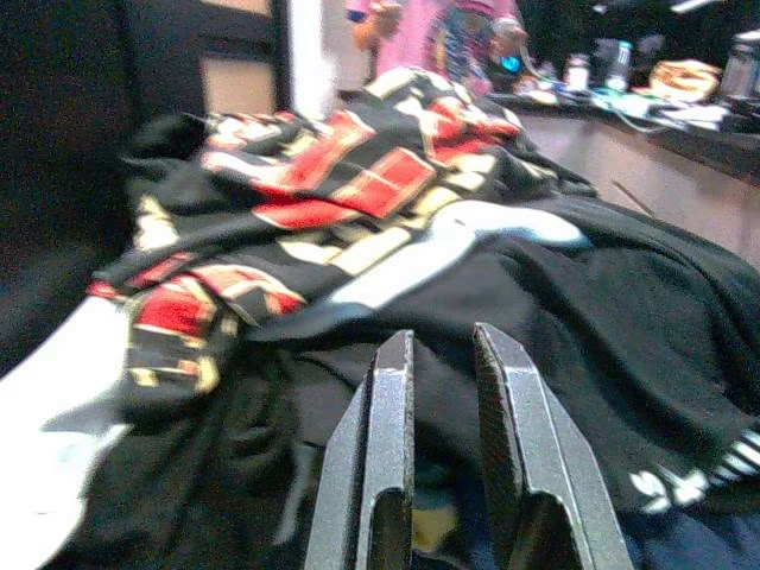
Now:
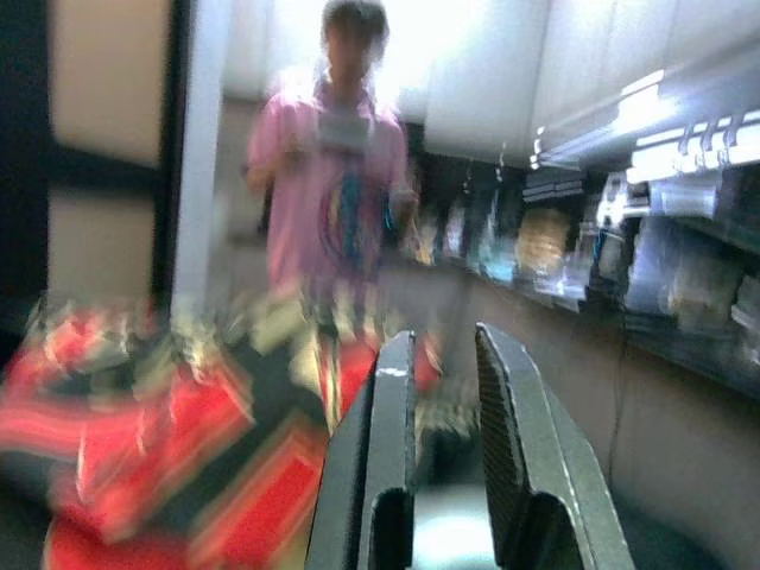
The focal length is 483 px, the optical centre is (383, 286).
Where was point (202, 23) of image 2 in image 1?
out of view
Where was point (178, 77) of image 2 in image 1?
out of view
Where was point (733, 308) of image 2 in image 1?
out of view
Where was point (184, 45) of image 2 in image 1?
out of view
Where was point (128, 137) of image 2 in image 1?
out of view
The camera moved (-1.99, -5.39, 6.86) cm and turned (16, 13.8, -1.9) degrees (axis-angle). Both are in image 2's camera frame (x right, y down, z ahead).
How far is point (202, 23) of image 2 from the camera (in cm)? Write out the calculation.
In image 1: out of view, so can't triangulate
Depth ≈ 94.8 cm
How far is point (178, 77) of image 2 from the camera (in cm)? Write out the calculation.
In image 1: out of view, so can't triangulate
Depth ≈ 94.5 cm
